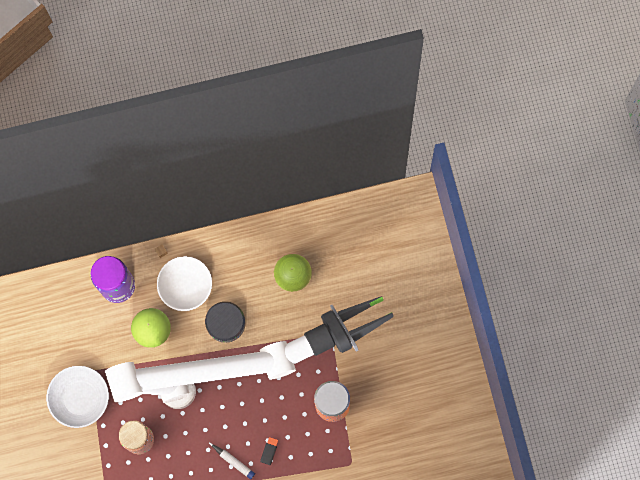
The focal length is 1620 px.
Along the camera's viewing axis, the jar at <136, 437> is 10.9 ft out.
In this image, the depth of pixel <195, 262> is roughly 11.4 ft.
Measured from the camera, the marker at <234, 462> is 11.2 ft away.
